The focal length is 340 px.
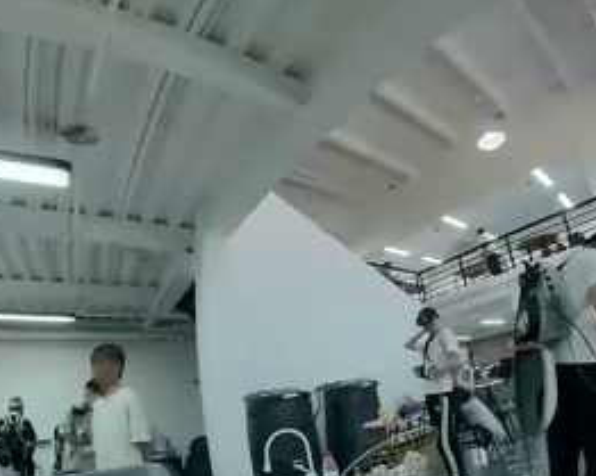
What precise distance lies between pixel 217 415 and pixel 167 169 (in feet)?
5.871

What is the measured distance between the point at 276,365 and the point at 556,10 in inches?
250.35

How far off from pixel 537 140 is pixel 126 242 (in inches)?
279.47

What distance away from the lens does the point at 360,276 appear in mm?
4828

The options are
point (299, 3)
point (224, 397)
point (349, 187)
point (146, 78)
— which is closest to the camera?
point (299, 3)

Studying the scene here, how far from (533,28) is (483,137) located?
2.041m

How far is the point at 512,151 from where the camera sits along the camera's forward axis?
250.21 inches

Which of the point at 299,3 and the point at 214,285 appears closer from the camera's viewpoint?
the point at 299,3

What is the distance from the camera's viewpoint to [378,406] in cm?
321.6

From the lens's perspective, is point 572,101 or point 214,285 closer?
point 214,285

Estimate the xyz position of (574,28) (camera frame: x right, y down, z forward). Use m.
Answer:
(4.067, -3.738, 4.176)

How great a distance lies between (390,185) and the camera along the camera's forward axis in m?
8.721

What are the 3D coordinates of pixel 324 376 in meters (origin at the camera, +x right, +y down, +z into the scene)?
(0.231, 1.498, 3.593)

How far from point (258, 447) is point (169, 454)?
4.993 feet

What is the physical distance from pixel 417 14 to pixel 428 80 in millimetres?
5290

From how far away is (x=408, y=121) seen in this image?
6921 mm

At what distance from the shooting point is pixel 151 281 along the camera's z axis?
176.16 inches

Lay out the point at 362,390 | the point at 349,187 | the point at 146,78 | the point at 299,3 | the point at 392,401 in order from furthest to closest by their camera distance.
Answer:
the point at 349,187
the point at 392,401
the point at 362,390
the point at 146,78
the point at 299,3

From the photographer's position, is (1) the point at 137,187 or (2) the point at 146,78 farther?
(1) the point at 137,187

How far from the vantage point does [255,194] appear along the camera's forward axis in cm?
252.2

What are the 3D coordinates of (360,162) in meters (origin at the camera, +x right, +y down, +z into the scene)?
(1.366, -1.741, 7.946)

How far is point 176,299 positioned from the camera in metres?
4.439

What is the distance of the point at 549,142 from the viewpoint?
5.687m
